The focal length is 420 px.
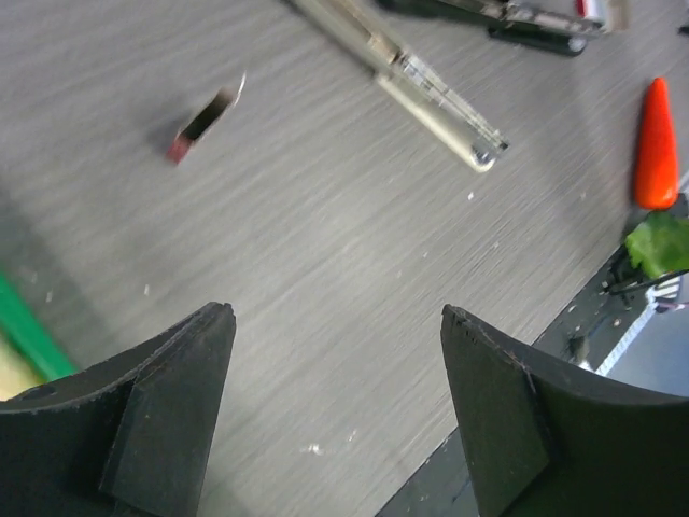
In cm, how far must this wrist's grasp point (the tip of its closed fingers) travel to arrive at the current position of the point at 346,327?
21.8

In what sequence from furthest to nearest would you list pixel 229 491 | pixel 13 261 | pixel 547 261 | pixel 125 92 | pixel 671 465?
pixel 547 261, pixel 229 491, pixel 125 92, pixel 13 261, pixel 671 465

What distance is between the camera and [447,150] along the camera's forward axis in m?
0.407

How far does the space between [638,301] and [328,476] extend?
1.609 ft

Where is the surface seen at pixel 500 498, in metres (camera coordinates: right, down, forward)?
(0.035, 0.054, 0.095)

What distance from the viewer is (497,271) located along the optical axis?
1.470ft

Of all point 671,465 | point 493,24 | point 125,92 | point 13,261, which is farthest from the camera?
point 493,24

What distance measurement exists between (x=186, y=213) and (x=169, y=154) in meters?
0.042

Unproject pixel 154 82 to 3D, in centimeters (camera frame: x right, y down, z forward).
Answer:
(-12.9, -12.1, 28.4)

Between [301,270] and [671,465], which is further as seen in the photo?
[301,270]

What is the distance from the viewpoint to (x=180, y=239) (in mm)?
297

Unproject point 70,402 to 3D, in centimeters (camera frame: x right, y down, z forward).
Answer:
(-4.2, 2.1, 6.3)

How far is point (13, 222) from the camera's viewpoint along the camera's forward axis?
0.251 meters

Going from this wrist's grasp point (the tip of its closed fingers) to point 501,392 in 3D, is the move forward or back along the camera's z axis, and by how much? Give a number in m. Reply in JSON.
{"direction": "back", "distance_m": 0.055}

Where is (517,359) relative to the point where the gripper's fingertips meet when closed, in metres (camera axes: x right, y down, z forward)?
(0.041, 0.003, -0.057)

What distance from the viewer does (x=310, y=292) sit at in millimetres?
347

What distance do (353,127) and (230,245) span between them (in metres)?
0.143

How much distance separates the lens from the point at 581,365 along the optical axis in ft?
1.714

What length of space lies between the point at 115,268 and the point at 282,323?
0.126m

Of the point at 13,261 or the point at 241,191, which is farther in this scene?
the point at 241,191

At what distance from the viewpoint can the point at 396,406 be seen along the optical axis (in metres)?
0.395

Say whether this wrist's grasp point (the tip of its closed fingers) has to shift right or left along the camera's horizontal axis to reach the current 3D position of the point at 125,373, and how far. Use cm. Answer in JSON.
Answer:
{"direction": "left", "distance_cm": 4.1}

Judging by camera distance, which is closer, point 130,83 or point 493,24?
point 130,83

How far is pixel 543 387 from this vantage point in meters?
0.077

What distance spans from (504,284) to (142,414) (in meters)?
0.428

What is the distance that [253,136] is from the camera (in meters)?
0.318

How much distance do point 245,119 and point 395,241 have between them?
164 mm
